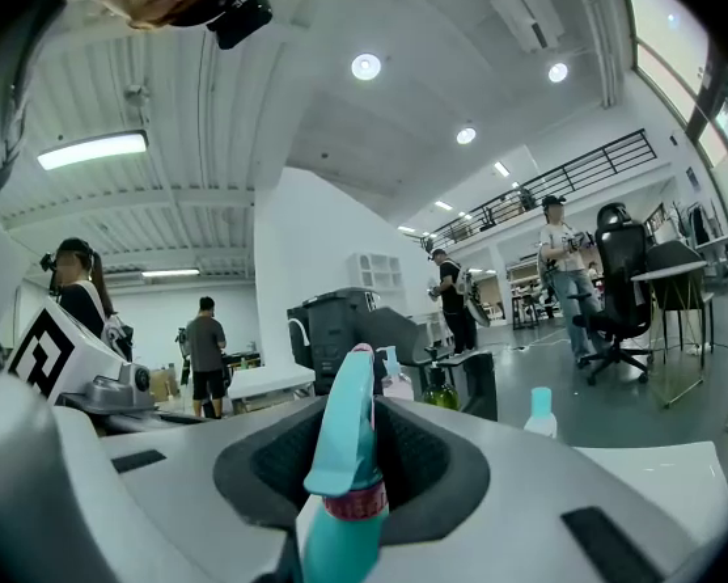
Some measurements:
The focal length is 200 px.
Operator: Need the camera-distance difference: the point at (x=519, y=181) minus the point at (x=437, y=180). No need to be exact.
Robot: Approximately -1.3 m.
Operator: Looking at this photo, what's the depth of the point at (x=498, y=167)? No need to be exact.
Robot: Approximately 4.9 m.
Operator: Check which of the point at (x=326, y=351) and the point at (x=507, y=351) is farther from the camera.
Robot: The point at (x=507, y=351).
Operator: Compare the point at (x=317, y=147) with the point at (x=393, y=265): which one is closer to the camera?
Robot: The point at (x=393, y=265).
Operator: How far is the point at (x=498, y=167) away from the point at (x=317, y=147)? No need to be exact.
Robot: Approximately 5.3 m.
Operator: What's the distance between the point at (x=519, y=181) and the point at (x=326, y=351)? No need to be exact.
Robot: Approximately 6.9 m.
